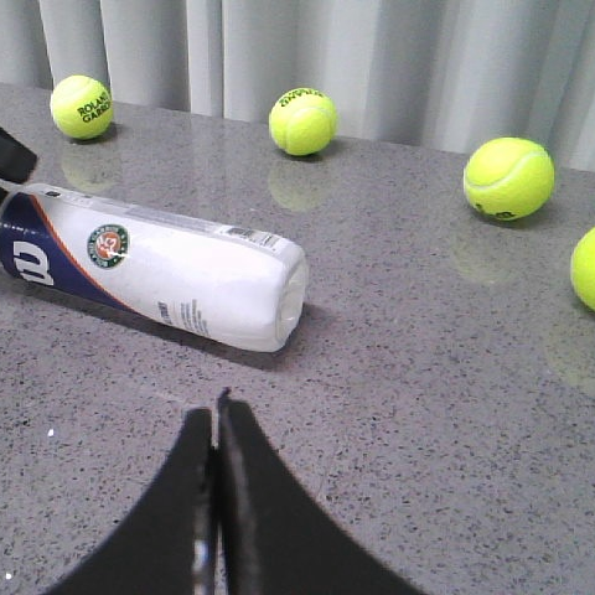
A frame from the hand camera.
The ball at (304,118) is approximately 67 millimeters in width.
